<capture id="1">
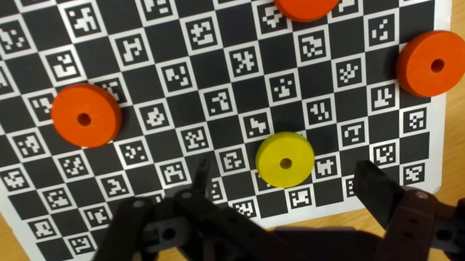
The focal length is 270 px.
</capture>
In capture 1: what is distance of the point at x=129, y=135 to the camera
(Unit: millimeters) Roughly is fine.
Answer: 165 mm
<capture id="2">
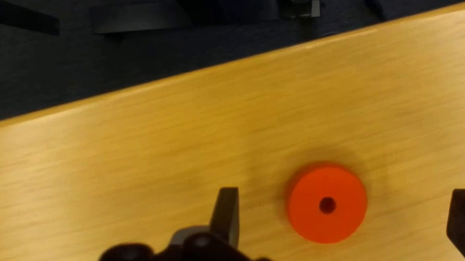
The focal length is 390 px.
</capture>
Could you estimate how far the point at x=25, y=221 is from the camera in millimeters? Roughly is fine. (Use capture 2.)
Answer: 185 mm
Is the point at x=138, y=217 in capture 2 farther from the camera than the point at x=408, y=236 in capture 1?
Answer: yes
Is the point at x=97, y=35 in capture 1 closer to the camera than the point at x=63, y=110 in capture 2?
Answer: yes
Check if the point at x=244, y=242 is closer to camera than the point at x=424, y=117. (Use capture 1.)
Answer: yes
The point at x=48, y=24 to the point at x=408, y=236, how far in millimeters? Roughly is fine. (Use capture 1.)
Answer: 188 mm
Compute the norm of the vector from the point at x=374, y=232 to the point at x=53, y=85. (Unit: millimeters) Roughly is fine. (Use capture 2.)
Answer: 1172 mm
